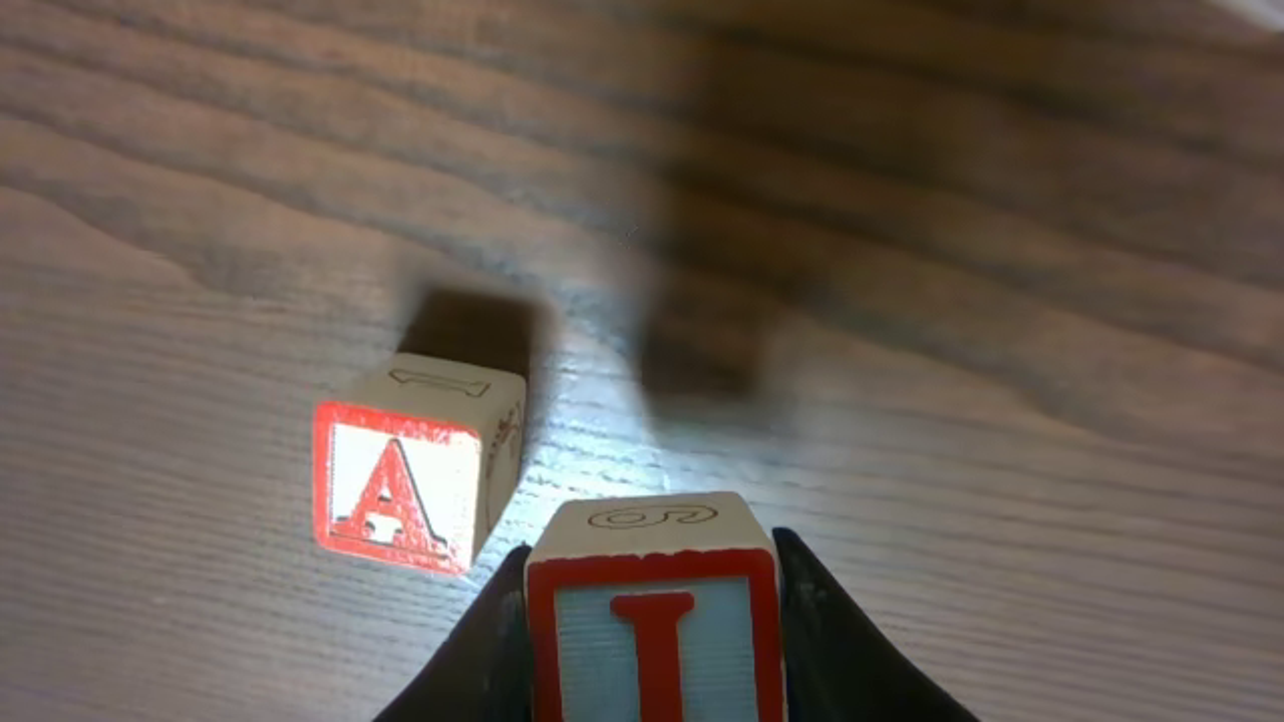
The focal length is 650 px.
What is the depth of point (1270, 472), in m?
0.12
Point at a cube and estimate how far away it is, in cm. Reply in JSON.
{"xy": [416, 434], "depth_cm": 10.8}
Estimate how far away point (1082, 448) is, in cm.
12.8
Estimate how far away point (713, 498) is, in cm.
9.8
